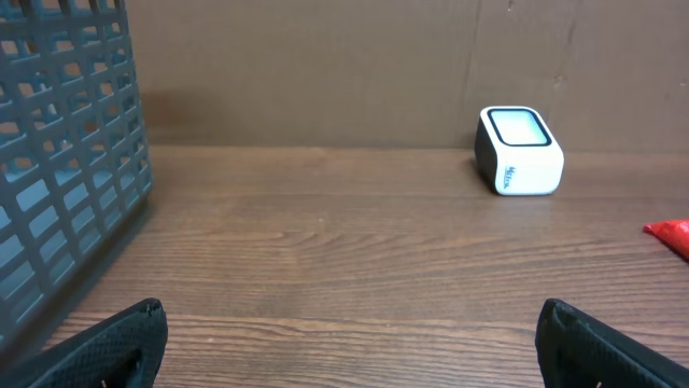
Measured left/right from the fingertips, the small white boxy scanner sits 23 centimetres to the right.
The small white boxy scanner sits 45 centimetres from the camera.
